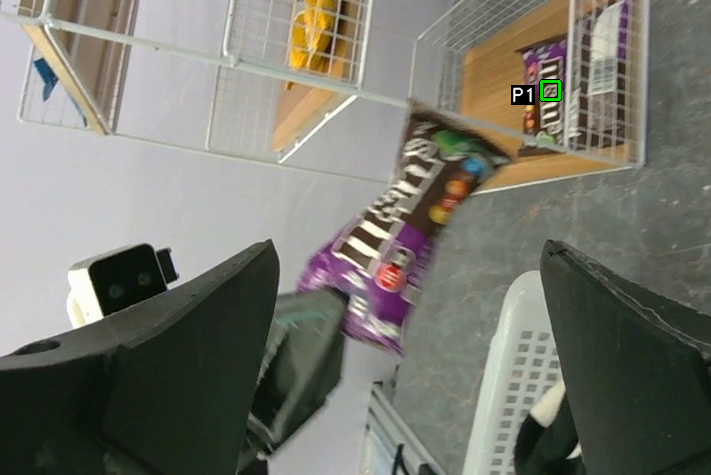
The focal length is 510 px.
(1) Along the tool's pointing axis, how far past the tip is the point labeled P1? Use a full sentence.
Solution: The approach depth from the fingertips to the point labeled P1 is about 29.5 centimeters.
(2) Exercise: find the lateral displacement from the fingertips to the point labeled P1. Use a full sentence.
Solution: Measured left/right from the fingertips, the point labeled P1 sits 13.0 centimeters to the right.
